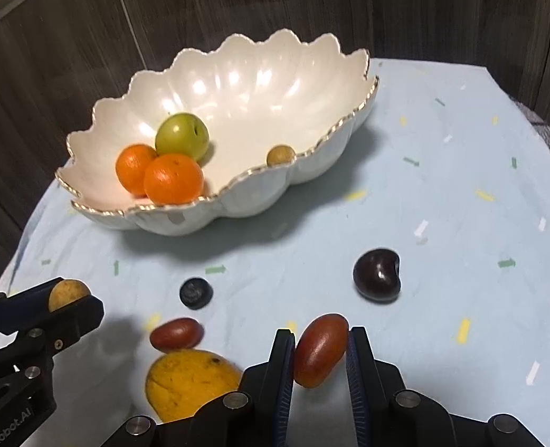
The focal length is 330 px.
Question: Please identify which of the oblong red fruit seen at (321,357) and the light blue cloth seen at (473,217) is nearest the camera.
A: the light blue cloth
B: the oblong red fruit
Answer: B: the oblong red fruit

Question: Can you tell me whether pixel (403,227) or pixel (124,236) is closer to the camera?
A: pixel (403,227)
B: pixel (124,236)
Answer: A: pixel (403,227)

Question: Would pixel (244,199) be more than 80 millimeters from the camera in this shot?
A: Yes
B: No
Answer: A: Yes

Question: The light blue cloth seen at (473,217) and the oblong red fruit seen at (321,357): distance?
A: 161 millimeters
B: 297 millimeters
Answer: A: 161 millimeters

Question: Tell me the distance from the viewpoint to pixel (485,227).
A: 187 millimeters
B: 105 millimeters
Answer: A: 187 millimeters

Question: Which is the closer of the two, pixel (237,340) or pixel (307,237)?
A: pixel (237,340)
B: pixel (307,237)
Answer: A: pixel (237,340)

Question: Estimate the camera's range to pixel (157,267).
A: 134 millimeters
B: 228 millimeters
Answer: B: 228 millimeters

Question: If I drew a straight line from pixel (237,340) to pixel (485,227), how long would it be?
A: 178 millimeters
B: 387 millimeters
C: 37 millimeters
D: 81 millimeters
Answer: A: 178 millimeters

